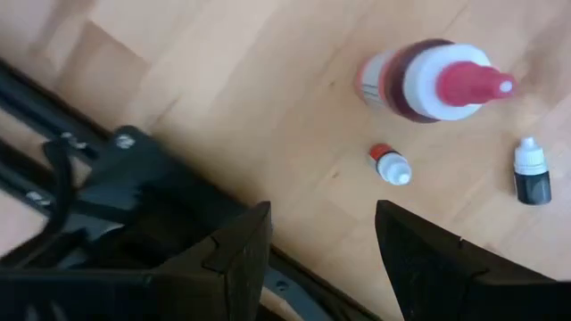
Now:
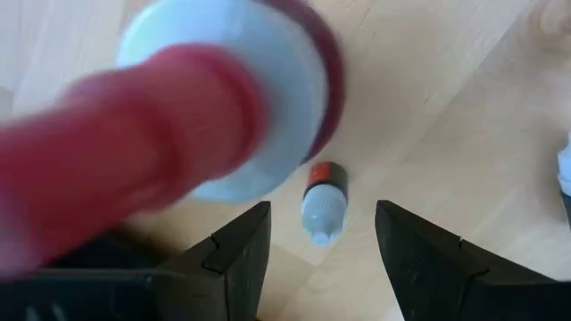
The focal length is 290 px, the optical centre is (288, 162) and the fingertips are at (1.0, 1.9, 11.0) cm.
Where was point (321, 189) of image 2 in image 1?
[391, 154]
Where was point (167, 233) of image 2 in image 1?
[250, 189]
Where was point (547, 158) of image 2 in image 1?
[509, 152]
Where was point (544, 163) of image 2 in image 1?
[507, 155]
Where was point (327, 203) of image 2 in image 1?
[398, 163]
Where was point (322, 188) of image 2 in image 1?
[391, 154]
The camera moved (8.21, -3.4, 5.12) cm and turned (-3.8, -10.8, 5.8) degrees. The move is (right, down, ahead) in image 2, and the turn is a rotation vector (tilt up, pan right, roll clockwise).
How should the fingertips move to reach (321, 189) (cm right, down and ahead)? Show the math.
Same point in image 1: (391, 154)
Lens distortion: small
With the camera's turn undone = (391, 154) rotated by (3.8, 10.8, -5.8) degrees = (456, 119)
Disparity in x = 456 - 321 = 135 px
Pixels from centre = 456 - 288 = 168 px
Depth = (focal length · move right - pixels from centre · move ahead) / disparity = (290 · 8.21 - 168 · 5.12) / 135 = (2380.9 - 860.16) / 135 = 1520.74 / 135 = 11.3 cm
Right of the camera = (x - centre x) · depth / focal length = (321 - 288) · 11.3 / 290 = 1.3 cm
Down from the camera = (y - centre y) · depth / focal length = (189 - 162) · 11.3 / 290 = 1.1 cm
Offset = (right, down, depth) - fingertips = (1.3, 1.1, 11.3) - (1.0, 1.9, 11.0) = (0.3, -0.8, 0.3) cm
If I closed now, would that point be between the fingertips? maybe
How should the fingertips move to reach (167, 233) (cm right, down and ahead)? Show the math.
Same point in image 1: (250, 189)
Lens distortion: small
With the camera's turn undone = (250, 189) rotated by (3.8, 10.8, -5.8) degrees = (307, 170)
Disparity in x = 307 - 167 = 140 px
Pixels from centre = 307 - 288 = 19 px
Depth = (focal length · move right - pixels from centre · move ahead) / disparity = (290 · 8.21 - 19 · 5.12) / 140 = (2380.9 - 97.28) / 140 = 2283.62 / 140 = 16.3 cm
Right of the camera = (x - centre x) · depth / focal length = (167 - 288) · 16.3 / 290 = -6.8 cm
Down from the camera = (y - centre y) · depth / focal length = (233 - 162) · 16.3 / 290 = 4.0 cm
Offset = (right, down, depth) - fingertips = (-6.8, 4.0, 16.3) - (1.0, 1.9, 11.0) = (-7.8, 2.1, 5.3) cm
If I closed now, would that point be between the fingertips? no
